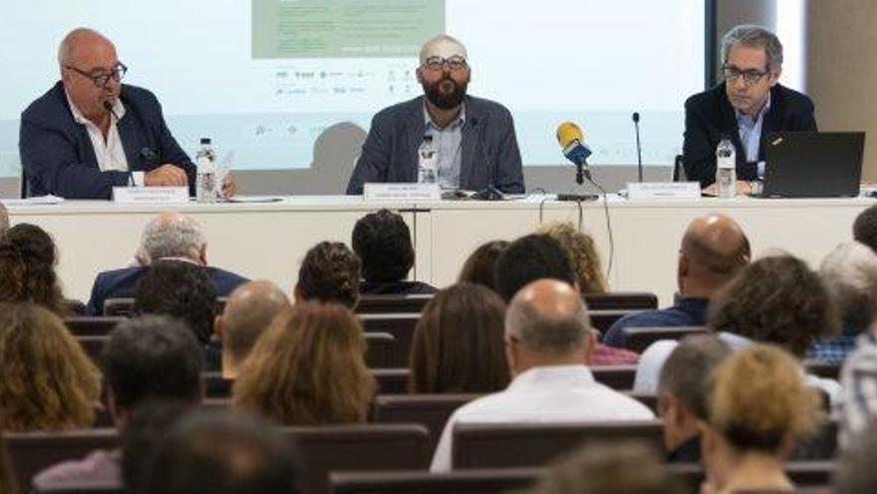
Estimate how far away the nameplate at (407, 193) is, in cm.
1206.7
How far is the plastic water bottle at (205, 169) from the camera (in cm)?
1219.2
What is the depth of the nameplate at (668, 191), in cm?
1210.9
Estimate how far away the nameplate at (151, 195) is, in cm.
1187.7
